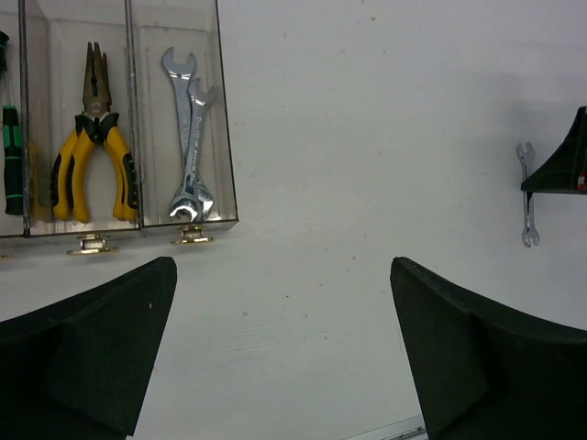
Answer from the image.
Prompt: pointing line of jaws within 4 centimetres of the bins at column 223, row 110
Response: No

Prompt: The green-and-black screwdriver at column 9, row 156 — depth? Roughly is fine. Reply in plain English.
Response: The depth at the green-and-black screwdriver at column 9, row 156 is 30 centimetres.

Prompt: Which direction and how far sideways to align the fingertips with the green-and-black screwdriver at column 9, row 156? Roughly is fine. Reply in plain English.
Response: The lateral shift required before the jaws line up with the green-and-black screwdriver at column 9, row 156 is 24 centimetres to the left.

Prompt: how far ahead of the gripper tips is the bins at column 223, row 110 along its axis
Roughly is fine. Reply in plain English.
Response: For the fingertips to be even with the bins at column 223, row 110, the arm must advance 23 centimetres.

